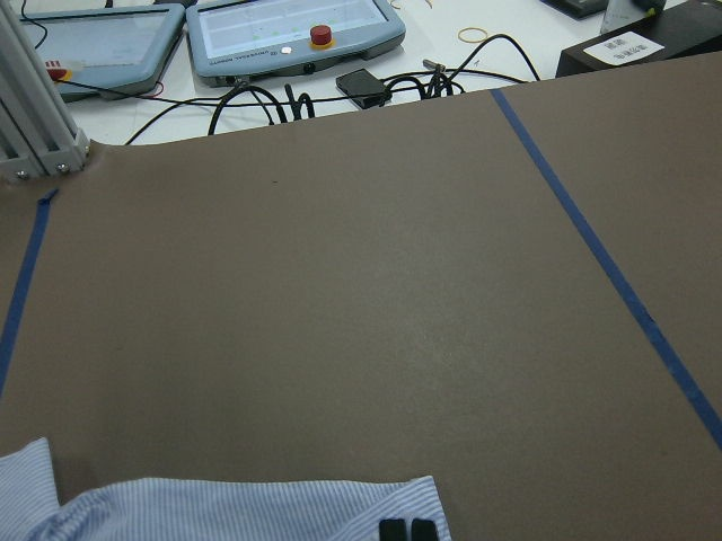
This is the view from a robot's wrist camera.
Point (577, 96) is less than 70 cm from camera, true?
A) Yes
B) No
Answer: A
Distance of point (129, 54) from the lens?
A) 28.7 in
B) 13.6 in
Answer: A
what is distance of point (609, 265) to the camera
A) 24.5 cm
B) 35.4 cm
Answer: B
